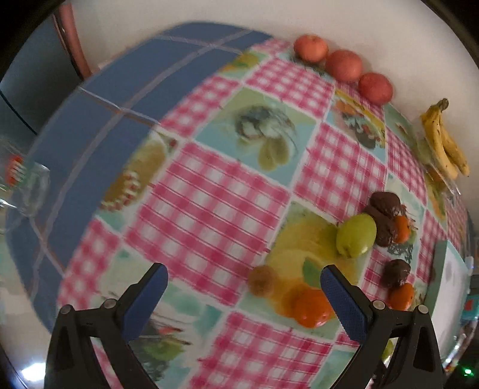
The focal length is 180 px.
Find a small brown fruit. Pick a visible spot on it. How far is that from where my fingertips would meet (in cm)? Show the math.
Where the fingertips would meet: pixel (242, 258), depth ≈ 13.1 cm
Small brown fruit: pixel (263, 280), depth ≈ 13.6 cm
Forward = object depth − fingertip depth = 13.6 − 13.1 = 0.5 cm
Right of the fingertips ≈ 1.6 cm
Down from the fingertips ≈ 2.0 cm
Total distance = √(forward² + right² + down²) = √(0.5² + 1.6² + 2.0²) = 2.6 cm
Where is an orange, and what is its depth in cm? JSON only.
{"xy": [311, 306], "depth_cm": 13.0}
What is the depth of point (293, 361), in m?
0.135
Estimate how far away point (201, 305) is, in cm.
14.4
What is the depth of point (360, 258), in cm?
17.2
